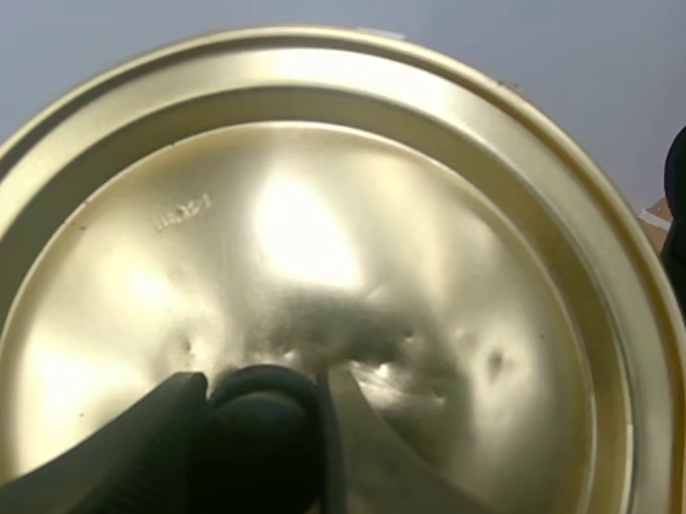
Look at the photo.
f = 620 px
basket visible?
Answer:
Nope
